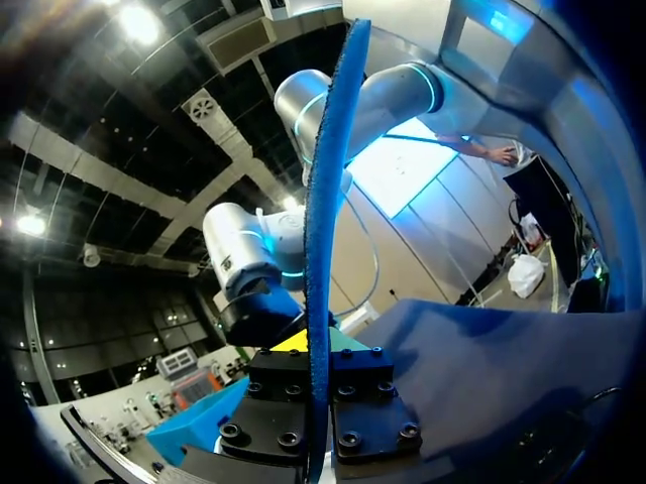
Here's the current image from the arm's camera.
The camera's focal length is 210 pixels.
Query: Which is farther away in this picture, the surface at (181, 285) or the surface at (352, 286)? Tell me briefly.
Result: It would be the surface at (181, 285).
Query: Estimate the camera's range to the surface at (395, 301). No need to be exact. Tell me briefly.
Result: Approximately 2.0 metres.
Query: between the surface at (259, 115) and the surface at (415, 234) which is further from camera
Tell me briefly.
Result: The surface at (259, 115) is the farther one.
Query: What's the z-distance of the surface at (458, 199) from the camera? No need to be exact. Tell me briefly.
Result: 2.0 metres.
